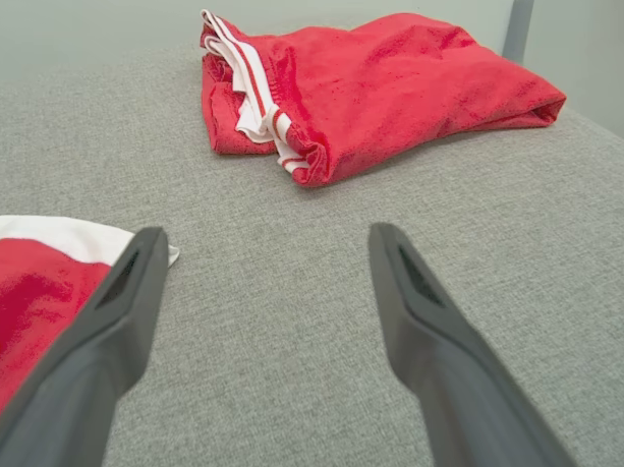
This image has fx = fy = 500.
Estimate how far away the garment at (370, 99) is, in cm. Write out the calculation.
Real span ≈ 23.1 cm
Edge pixels: (202, 98), (563, 101)
Span in the image = √((563 − 202)² + (101 − 98)²) = 361 px
Distance from the camera = focal length × real span ÷ span in the image = 500 × 23.1 ÷ 361 = 32.0 cm
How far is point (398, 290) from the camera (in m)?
0.086
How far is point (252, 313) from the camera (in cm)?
21.5
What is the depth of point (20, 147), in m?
0.321
